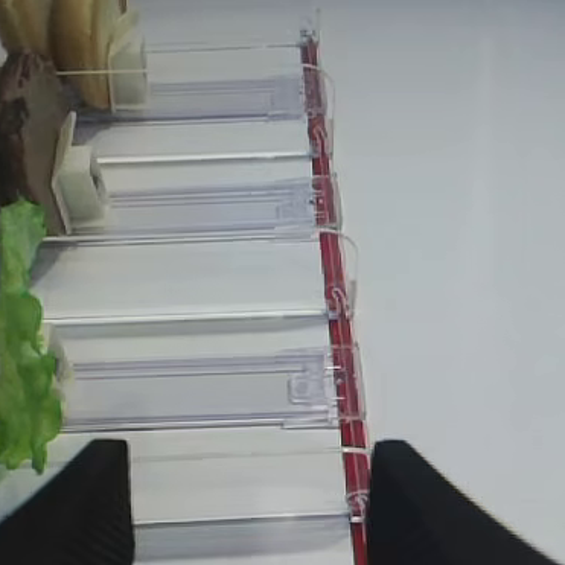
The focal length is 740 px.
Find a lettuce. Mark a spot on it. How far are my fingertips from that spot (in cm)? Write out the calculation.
Where the fingertips would meet: pixel (252, 476), depth ≈ 12.2 cm
Lettuce: pixel (23, 393), depth ≈ 24.8 cm
Ahead = object depth − fingertip depth = 24.8 − 12.2 = 12.6 cm
Right of the fingertips ≈ -7.7 cm
Down from the fingertips ≈ -0.2 cm
Total distance = √(ahead² + right² + down²) = √(12.6² + (-7.7)² + (-0.2)²) = 14.8 cm
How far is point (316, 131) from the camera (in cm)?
44.9
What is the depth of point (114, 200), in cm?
41.7
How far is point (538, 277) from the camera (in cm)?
37.5
